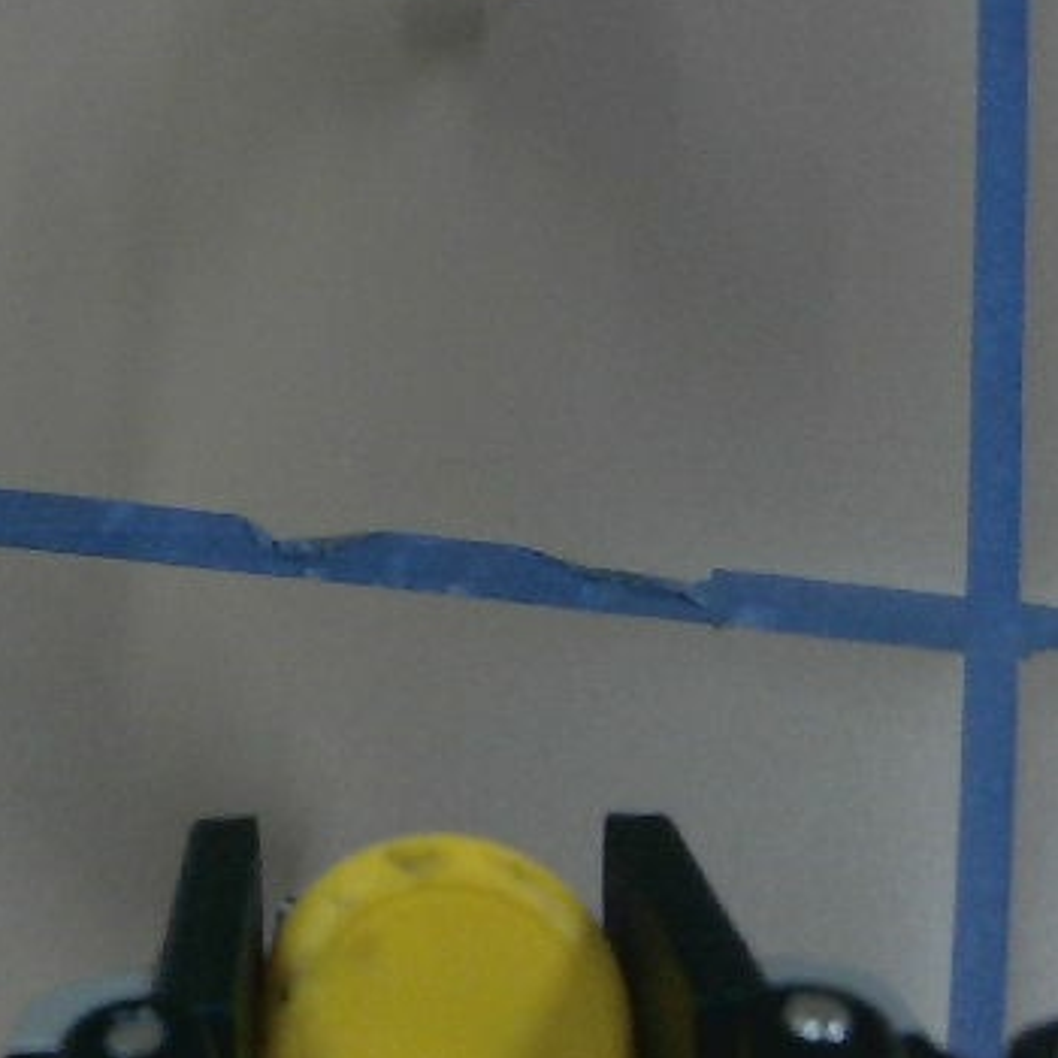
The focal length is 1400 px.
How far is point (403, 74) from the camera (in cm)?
25.6
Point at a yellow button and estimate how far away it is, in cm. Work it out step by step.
Pixel: (445, 986)
Opposite edges: (270, 977), (618, 977)
Size in pixels = 618 − 270 = 348 px
True size ≈ 3.4 cm
Depth = focal length × true size ÷ size in pixels = 1400 × 3.4 ÷ 348 = 13.7 cm
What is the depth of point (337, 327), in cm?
24.9
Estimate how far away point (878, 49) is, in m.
0.261
